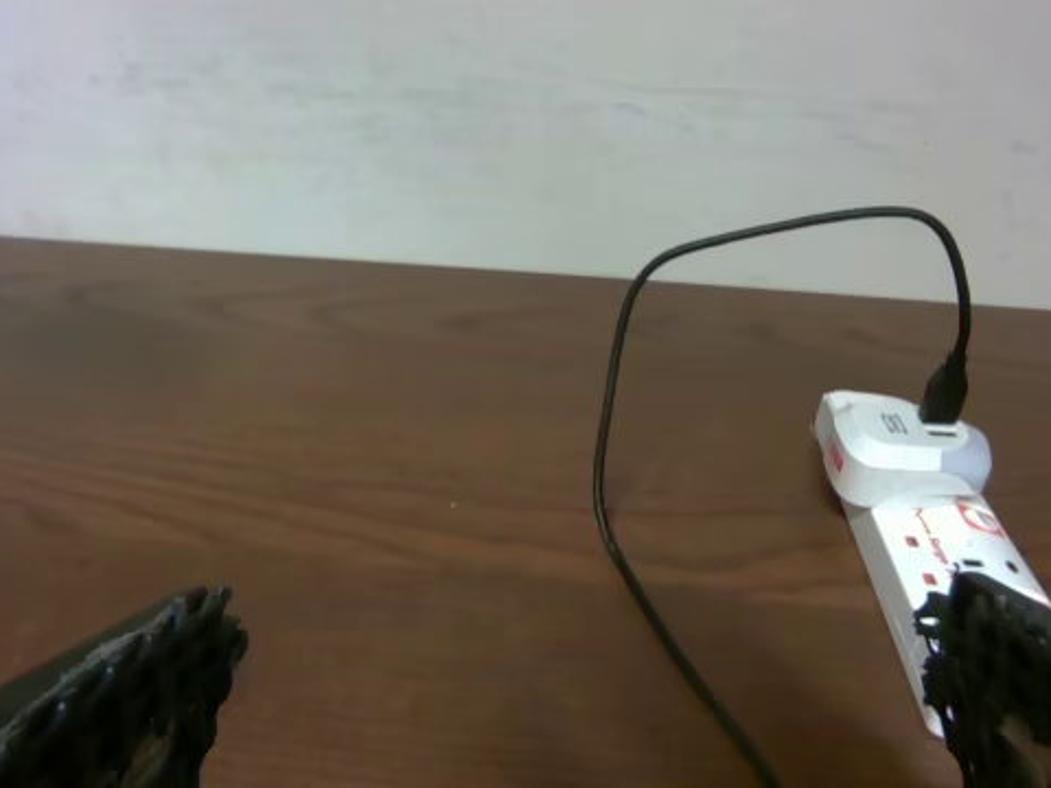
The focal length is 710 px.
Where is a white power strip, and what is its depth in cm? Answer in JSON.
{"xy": [907, 467], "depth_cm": 31.9}
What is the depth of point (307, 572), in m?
0.32
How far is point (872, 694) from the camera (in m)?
0.27
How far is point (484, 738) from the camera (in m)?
0.25
